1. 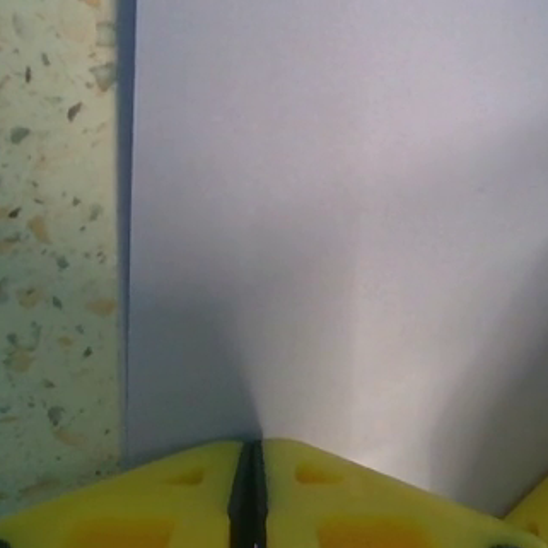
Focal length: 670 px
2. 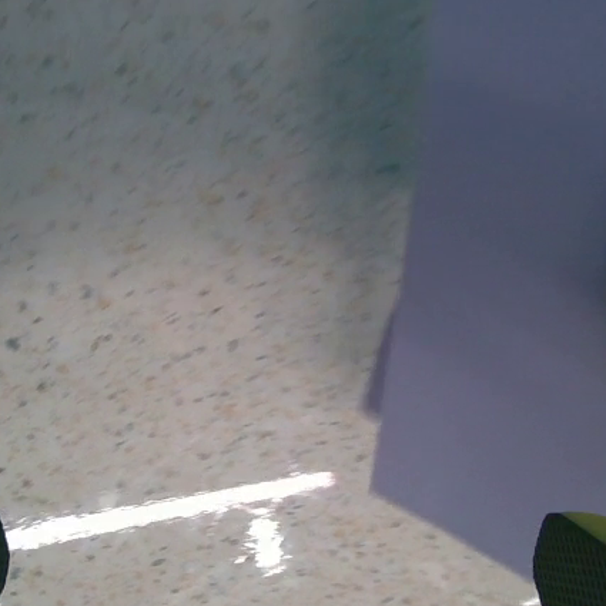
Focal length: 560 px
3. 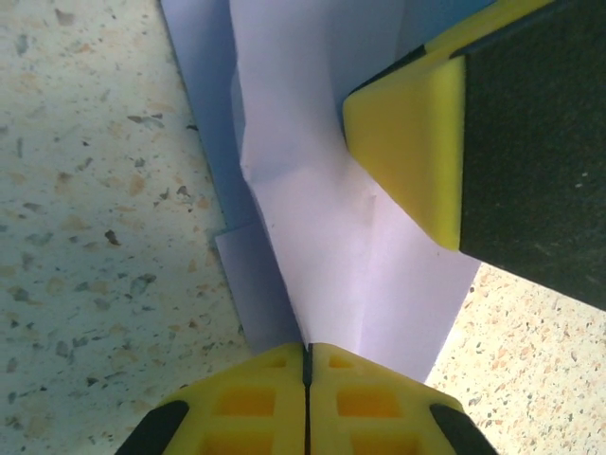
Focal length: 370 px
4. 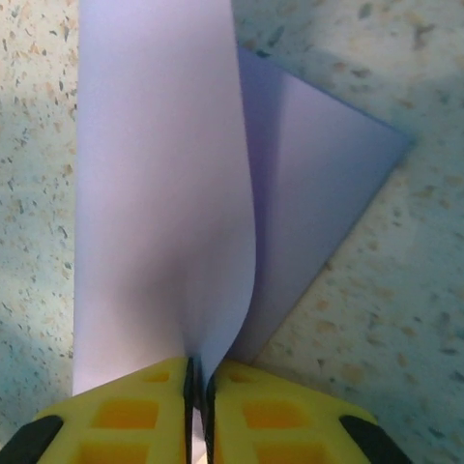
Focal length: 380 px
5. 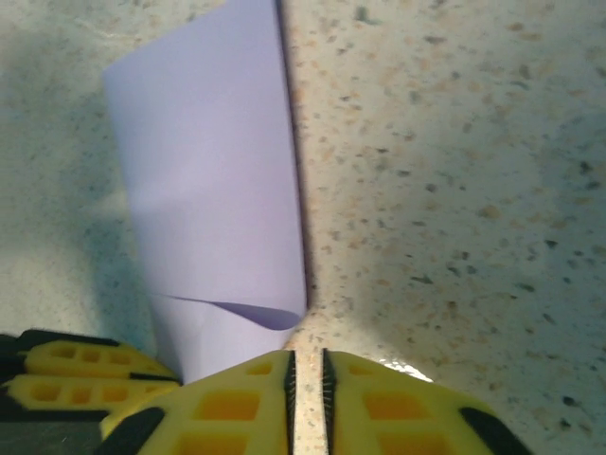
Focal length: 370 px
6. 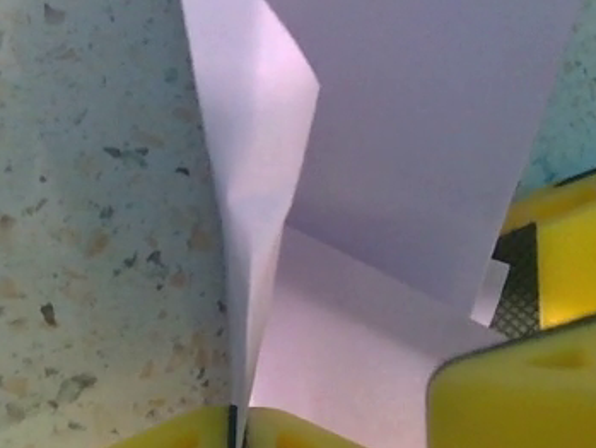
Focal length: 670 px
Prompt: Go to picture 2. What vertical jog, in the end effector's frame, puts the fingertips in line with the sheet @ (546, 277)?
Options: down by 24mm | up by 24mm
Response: up by 24mm

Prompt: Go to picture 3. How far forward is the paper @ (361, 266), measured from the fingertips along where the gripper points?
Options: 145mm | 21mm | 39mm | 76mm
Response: 21mm

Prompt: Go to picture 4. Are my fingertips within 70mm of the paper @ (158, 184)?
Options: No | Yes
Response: Yes

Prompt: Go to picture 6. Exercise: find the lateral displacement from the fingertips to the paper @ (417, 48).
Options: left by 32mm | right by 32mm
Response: right by 32mm

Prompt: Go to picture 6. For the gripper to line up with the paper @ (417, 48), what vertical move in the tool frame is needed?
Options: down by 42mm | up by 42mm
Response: up by 42mm

